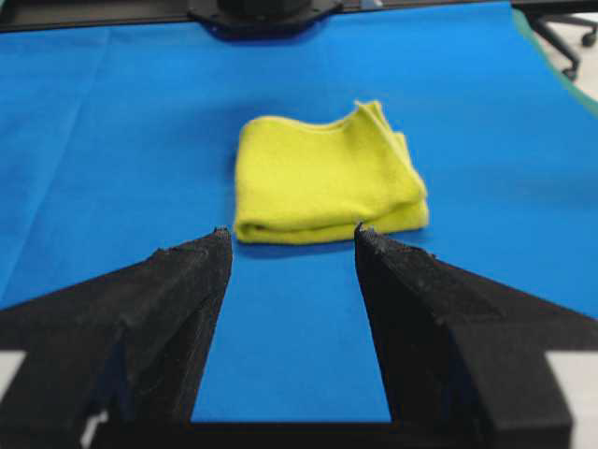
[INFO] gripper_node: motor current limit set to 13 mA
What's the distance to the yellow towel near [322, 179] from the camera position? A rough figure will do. 48 cm.
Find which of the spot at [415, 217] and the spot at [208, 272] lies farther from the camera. The spot at [415, 217].
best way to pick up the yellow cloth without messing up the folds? pinch all layers, lift slowly
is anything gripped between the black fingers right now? no, nothing between them
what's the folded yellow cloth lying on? the blue surface
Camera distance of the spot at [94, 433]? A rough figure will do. 8 cm.
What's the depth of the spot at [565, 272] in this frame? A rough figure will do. 42 cm.
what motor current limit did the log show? The log shows a motor current limit of 13 mA.
